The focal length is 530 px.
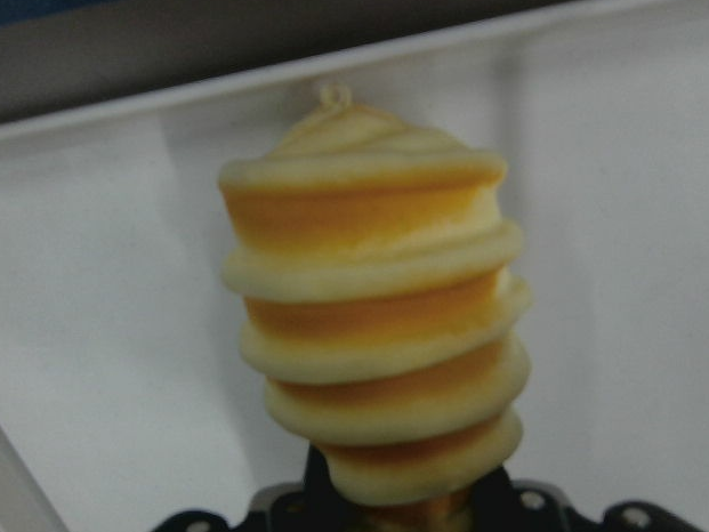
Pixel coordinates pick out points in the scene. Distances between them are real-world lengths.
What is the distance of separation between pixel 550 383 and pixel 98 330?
14.1 centimetres

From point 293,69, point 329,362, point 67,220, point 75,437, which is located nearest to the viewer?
point 329,362

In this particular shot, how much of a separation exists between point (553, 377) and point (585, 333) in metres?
0.018

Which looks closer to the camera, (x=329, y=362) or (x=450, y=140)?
(x=329, y=362)

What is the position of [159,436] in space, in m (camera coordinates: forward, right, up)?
(0.182, -0.067, -0.058)

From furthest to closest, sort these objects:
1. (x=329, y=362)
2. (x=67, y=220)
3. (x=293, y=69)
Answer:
(x=67, y=220) → (x=293, y=69) → (x=329, y=362)

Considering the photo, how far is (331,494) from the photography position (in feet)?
0.394

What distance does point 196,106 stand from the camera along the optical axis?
0.131 metres

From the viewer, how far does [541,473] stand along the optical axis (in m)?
0.184

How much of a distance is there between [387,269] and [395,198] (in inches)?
0.54

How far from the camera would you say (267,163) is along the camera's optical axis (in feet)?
0.336

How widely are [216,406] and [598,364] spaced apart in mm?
122

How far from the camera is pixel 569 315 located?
0.155 m

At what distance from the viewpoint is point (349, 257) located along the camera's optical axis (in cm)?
10.1

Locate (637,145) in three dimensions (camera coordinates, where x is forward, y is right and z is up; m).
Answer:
(0.132, 0.071, 0.030)

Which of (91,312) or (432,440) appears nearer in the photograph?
(432,440)

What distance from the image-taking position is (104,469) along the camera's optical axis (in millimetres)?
190

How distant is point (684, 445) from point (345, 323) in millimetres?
143

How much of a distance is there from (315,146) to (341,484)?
0.072m

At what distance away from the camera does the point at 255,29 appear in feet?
0.408

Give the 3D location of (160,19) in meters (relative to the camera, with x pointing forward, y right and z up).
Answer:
(0.124, -0.045, 0.057)

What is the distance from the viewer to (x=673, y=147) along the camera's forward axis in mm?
132

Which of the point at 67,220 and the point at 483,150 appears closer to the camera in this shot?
the point at 483,150
